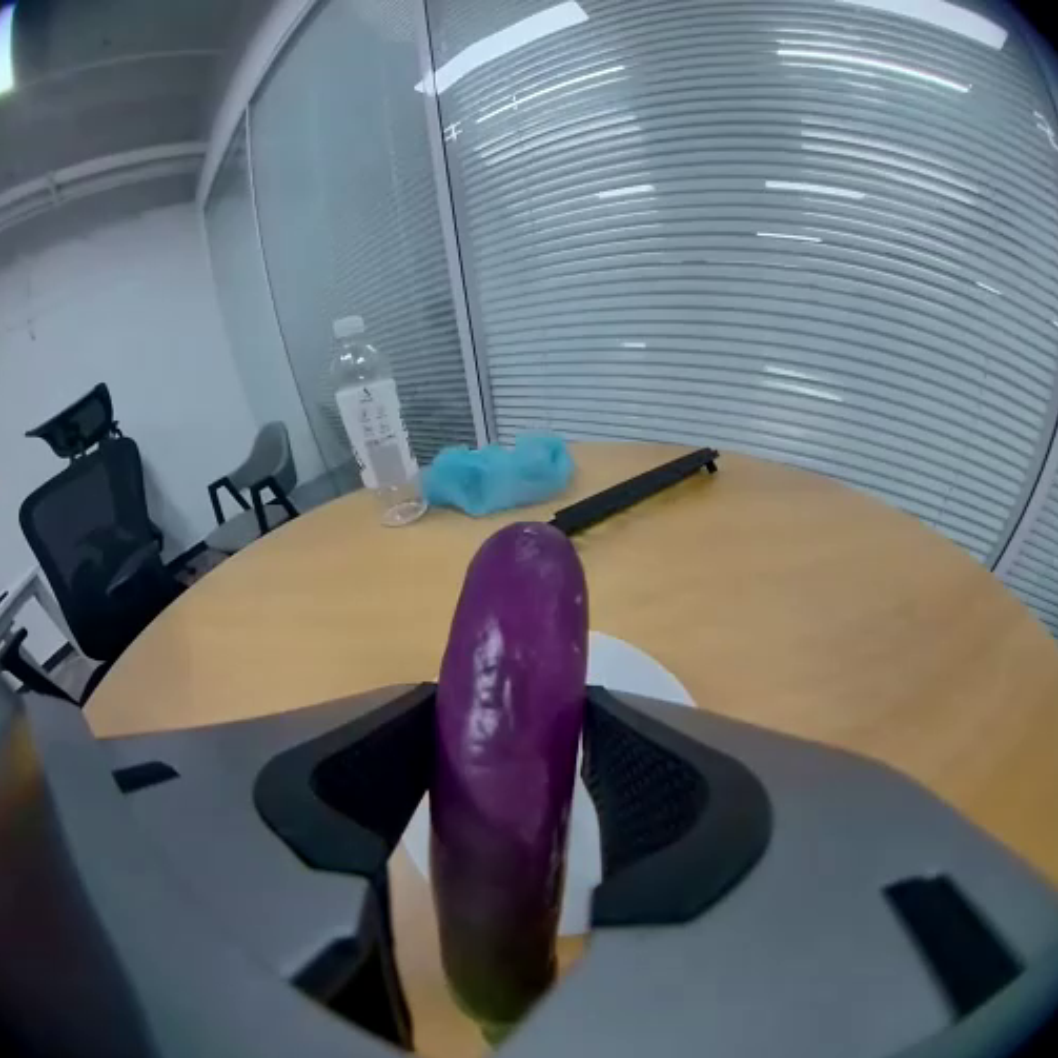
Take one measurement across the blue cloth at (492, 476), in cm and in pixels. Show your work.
Physical size ~ 19.4 cm
Edge pixels: (421, 489), (572, 463)
Apparent size = sqrt((572 - 421)**2 + (489 - 463)**2) = 153 px
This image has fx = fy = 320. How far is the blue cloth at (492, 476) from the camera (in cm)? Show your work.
Distance from the camera = focal length * physical size / apparent size = 320 * 19.4 / 153 = 40.6 cm
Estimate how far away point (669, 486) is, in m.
0.375
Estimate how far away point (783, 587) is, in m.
0.220
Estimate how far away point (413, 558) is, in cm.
31.9
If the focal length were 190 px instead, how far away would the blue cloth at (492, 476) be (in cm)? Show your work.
Distance from the camera = focal length * physical size / apparent size = 190 * 19.4 / 153 = 24.1 cm
